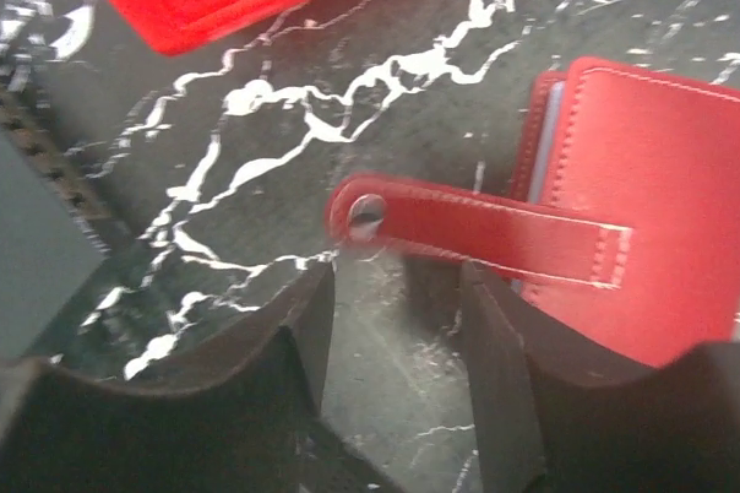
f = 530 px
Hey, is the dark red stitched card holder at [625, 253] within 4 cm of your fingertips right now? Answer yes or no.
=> no
